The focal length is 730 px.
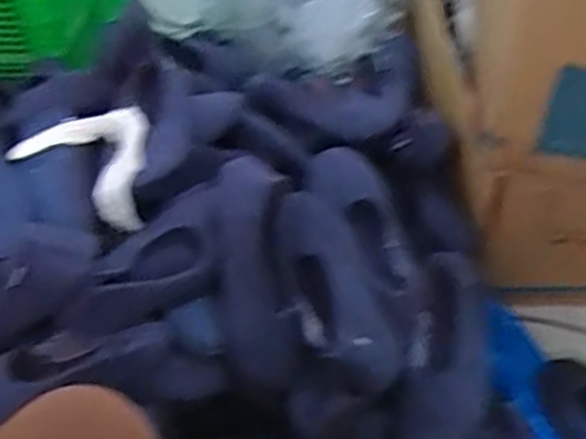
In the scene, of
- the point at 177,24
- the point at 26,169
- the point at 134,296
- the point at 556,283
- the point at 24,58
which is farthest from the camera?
the point at 177,24

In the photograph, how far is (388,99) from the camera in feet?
3.862

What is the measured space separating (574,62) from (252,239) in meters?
0.382

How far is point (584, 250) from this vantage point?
0.990 meters

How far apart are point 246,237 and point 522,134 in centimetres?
32.7

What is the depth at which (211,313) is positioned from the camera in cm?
82.1

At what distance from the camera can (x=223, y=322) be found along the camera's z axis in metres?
0.815

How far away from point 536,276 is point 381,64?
430 millimetres

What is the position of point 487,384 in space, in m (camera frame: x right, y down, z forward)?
(0.221, 0.188, 0.840)

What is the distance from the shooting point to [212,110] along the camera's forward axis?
0.986 metres

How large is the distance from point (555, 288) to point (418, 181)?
0.268 m

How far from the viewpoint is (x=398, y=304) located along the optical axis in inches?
31.27

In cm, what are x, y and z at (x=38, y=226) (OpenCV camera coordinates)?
(-26.1, 0.8, 74.3)

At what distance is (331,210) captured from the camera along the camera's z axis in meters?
0.875

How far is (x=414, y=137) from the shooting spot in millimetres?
1039

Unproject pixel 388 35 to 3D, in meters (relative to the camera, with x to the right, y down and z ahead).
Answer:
(0.173, -0.335, 1.328)

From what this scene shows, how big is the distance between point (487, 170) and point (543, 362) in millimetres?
301

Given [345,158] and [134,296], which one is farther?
[345,158]

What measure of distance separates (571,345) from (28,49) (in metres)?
1.043

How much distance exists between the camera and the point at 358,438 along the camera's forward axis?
84.7cm

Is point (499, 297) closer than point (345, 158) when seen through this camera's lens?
No

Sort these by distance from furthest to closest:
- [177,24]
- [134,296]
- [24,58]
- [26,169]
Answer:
[177,24], [24,58], [26,169], [134,296]
